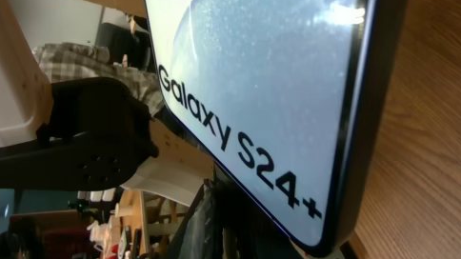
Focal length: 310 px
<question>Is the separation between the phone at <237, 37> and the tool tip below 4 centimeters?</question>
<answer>No.</answer>
